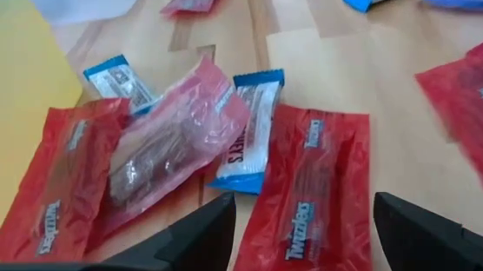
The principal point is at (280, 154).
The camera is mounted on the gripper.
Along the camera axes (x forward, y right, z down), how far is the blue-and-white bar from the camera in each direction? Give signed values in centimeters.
(14.7, -1.8, -1.2)
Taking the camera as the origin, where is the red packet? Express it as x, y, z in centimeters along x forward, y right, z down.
(12.5, 1.1, 2.5)
